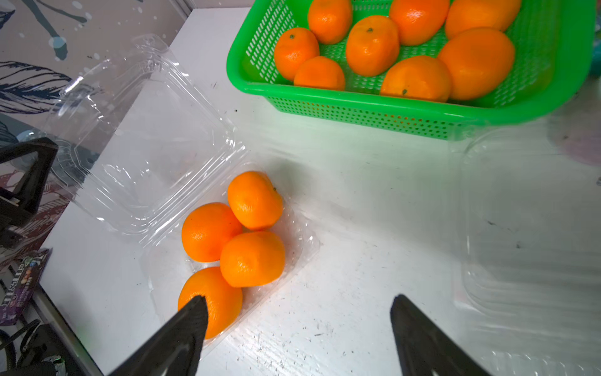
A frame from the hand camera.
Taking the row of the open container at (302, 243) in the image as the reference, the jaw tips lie below it.
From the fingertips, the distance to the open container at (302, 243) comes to 19 centimeters.
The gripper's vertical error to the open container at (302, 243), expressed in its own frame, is 11 centimeters down.
